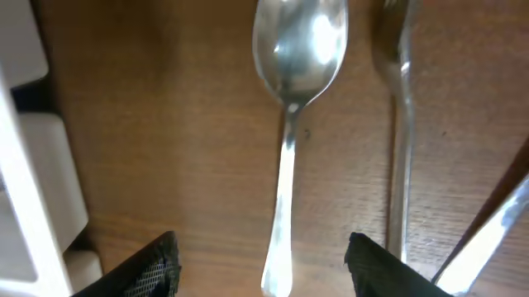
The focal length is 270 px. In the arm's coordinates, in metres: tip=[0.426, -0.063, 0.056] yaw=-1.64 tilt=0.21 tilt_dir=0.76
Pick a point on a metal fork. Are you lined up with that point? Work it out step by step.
Metal fork: at (392, 33)
Where the gripper would land: (279, 177)
Gap right in the picture ~ 0.051 m
Gap up in the picture ~ 0.077 m
Picture right, in the arm's axes = (cos(yaw), sin(yaw)) = (cos(-1.64), sin(-1.64)) = (-0.069, -0.998)
Picture up, in the arm's axes = (-sin(yaw), cos(yaw)) = (0.998, -0.069)
Move = gap right * picture right + gap up * picture up = 0.051 * (-0.069, -0.998) + 0.077 * (0.998, -0.069) = (0.073, -0.056) m
Target = tip + move = (0.426, -0.063) + (0.073, -0.056) = (0.499, -0.119) m
Distance to move = sqrt(0.073**2 + (-0.056)**2) = 0.092 m
Lined up (within 0.02 m)? 0.092 >= 0.02, so no
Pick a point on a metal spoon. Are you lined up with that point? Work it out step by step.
Metal spoon: at (300, 25)
Where the gripper would land: (279, 177)
Gap right in the picture ~ 0.009 m
Gap up in the picture ~ 0.078 m
Picture right, in the arm's axes = (cos(yaw), sin(yaw)) = (cos(-1.64), sin(-1.64)) = (-0.069, -0.998)
Picture up, in the arm's axes = (-sin(yaw), cos(yaw)) = (0.998, -0.069)
Move = gap right * picture right + gap up * picture up = 0.009 * (-0.069, -0.998) + 0.078 * (0.998, -0.069) = (0.077, -0.014) m
Target = tip + move = (0.426, -0.063) + (0.077, -0.014) = (0.503, -0.077) m
Distance to move = sqrt(0.077**2 + (-0.014)**2) = 0.078 m
Lined up (within 0.02 m)? 0.078 >= 0.02, so no
